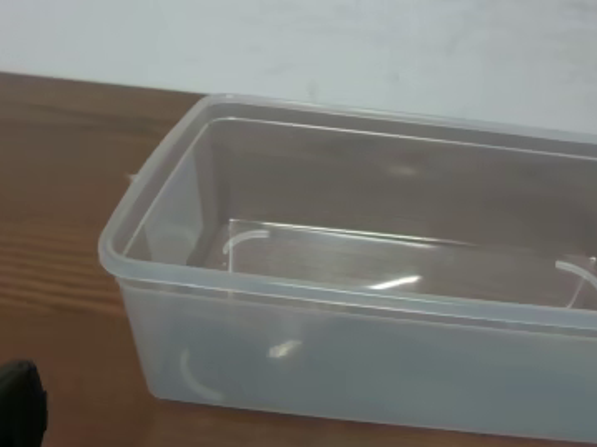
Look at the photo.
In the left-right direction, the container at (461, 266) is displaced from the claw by 81 millimeters to the right.
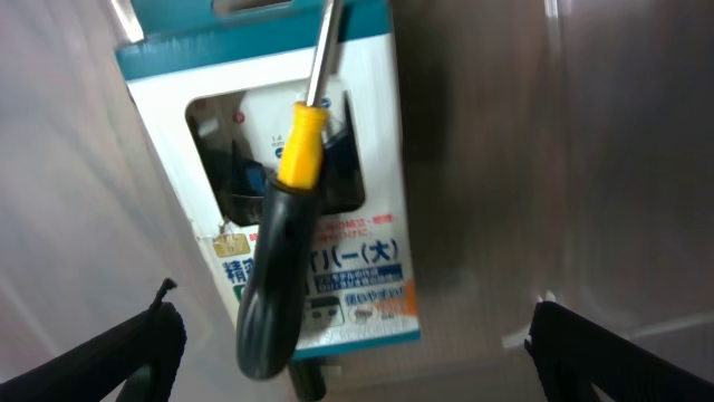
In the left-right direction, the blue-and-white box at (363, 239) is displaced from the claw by 3 millimeters to the right.
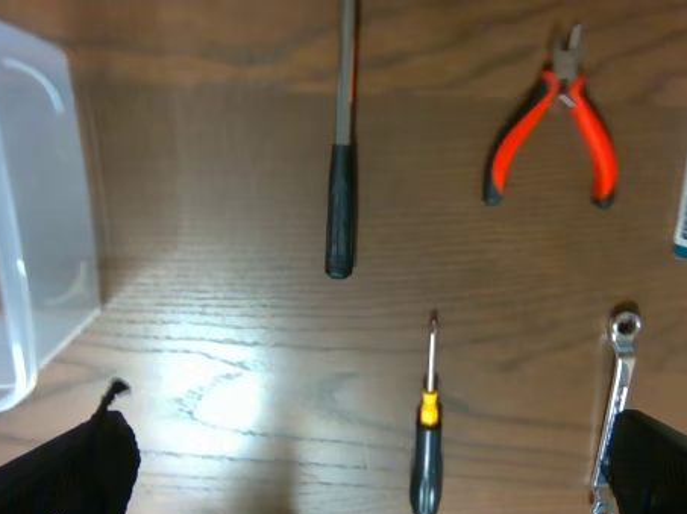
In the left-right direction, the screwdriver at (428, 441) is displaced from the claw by 41 millimeters to the right.
